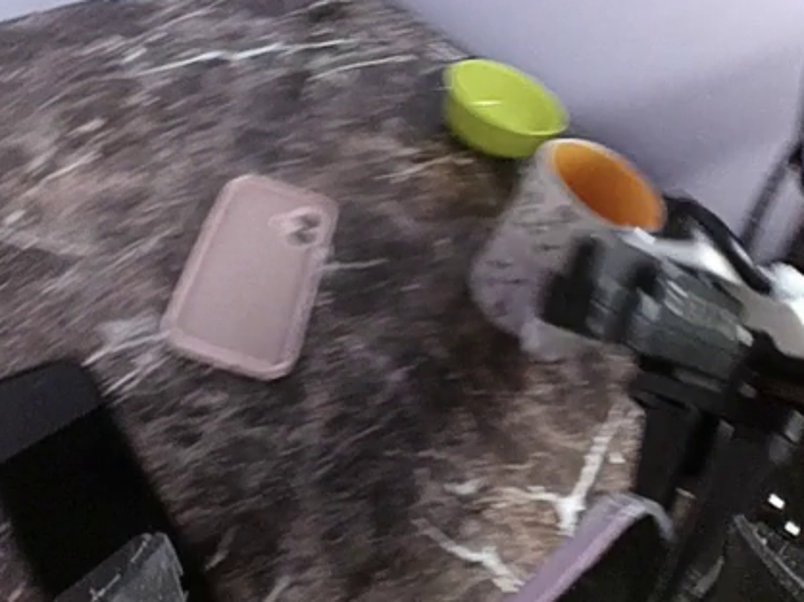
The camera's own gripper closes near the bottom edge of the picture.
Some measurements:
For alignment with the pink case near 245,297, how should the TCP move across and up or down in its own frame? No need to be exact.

left: 12 centimetres / down: 11 centimetres

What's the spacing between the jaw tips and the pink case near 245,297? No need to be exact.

32 centimetres

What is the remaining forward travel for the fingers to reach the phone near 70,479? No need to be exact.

13 centimetres

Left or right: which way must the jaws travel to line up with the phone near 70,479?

left

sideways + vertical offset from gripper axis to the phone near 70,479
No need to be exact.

left: 17 centimetres / down: 13 centimetres

